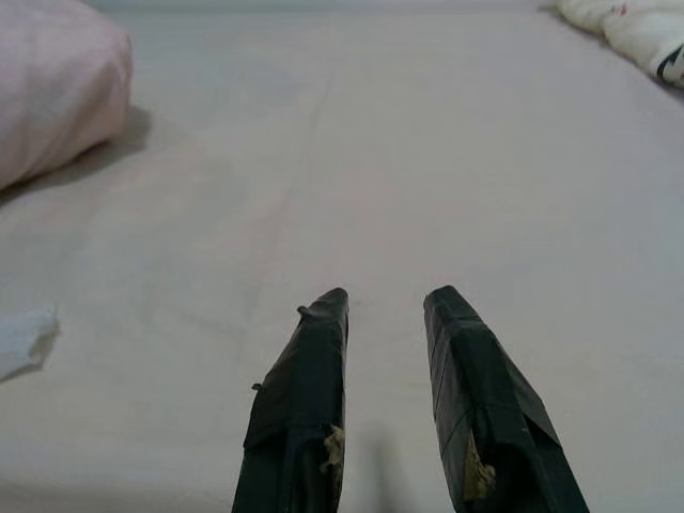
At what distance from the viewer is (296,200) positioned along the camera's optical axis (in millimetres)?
355

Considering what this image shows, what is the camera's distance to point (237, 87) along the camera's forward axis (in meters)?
0.538

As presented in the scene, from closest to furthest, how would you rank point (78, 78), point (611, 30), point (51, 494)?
point (51, 494)
point (78, 78)
point (611, 30)

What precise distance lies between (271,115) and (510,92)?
275mm

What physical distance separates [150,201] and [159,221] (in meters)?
0.033

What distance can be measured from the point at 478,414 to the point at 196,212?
32.0cm

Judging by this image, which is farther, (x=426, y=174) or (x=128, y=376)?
(x=426, y=174)

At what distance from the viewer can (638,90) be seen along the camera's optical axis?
481mm

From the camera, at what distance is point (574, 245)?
0.304 metres

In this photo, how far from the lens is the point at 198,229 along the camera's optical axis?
33.2cm

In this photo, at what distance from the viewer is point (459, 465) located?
0.072m

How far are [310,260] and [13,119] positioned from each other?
0.257 m

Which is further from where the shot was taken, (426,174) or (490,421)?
(426,174)

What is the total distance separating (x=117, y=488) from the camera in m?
0.206

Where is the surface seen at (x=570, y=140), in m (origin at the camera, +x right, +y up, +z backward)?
(0.217, 0.108, -0.412)

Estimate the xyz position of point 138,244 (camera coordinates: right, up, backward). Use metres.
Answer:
(-0.153, 0.007, -0.322)

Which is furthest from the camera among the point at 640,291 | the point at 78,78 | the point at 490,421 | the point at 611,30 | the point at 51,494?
the point at 611,30

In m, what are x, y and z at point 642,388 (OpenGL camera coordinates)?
(0.154, -0.070, -0.222)

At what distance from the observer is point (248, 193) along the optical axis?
0.365 m

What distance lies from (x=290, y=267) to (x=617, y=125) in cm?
36.2

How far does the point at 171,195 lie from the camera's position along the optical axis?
368 millimetres

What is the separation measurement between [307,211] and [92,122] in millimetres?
208

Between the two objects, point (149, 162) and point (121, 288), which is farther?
point (149, 162)
